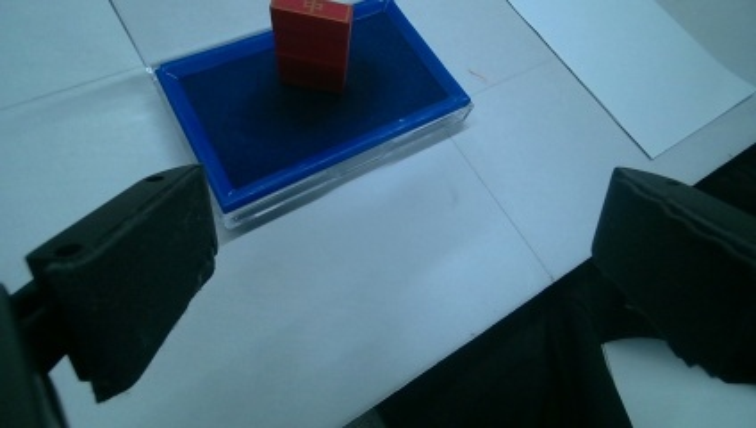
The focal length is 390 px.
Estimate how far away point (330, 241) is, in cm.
17.7
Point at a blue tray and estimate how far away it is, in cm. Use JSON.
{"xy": [271, 131], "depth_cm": 17.9}
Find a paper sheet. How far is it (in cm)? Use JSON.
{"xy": [665, 88], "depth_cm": 24.5}
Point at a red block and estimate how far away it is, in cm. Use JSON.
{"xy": [311, 22], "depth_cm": 15.3}
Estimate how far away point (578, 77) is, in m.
0.24
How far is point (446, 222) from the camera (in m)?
0.19
